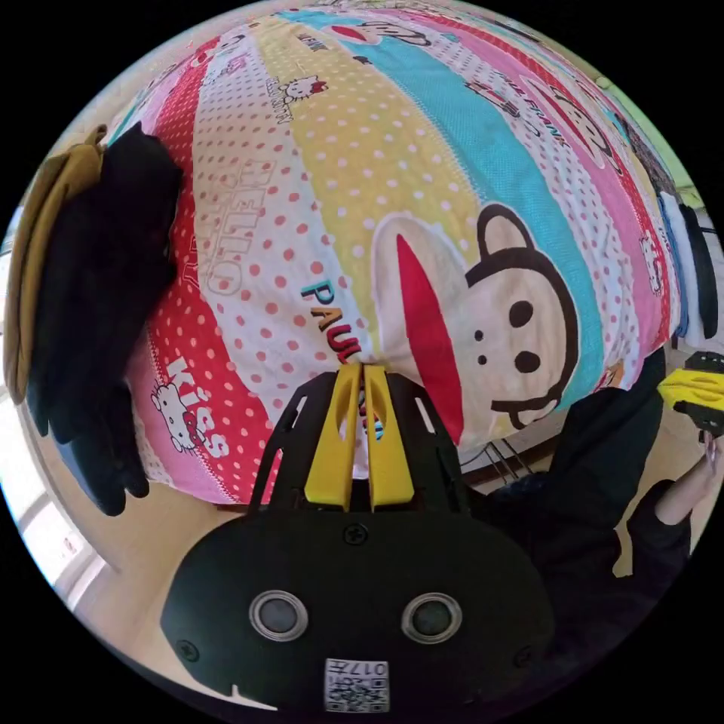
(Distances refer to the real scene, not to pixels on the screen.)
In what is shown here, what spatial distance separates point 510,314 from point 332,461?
16.4 cm

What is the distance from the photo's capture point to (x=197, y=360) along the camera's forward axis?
17.0 centimetres

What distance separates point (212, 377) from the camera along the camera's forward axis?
17.3 centimetres

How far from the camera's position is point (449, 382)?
16.3cm

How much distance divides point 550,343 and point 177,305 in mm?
360

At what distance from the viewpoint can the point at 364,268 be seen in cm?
14.3

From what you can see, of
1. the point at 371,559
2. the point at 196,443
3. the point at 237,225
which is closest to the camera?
the point at 371,559

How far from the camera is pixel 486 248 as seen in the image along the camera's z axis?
130 mm

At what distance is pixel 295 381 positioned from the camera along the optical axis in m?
0.167

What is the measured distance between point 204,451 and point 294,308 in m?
0.209

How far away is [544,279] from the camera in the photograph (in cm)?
13.2

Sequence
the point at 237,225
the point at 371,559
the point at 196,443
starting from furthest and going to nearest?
the point at 196,443, the point at 237,225, the point at 371,559

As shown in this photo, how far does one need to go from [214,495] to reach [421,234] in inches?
15.37

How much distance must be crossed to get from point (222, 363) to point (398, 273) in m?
0.166

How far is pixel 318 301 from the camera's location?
152 mm

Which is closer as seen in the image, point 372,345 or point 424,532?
point 424,532

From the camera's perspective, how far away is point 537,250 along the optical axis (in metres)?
0.125

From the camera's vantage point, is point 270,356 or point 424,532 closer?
point 424,532

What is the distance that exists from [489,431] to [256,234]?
274 millimetres

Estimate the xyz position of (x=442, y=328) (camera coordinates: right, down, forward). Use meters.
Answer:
(0.058, -0.030, 0.150)

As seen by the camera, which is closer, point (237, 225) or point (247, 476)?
point (237, 225)

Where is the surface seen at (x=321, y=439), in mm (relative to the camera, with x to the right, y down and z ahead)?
(-17, 27, 79)

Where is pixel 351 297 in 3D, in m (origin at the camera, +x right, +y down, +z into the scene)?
(-0.009, -0.053, 0.151)
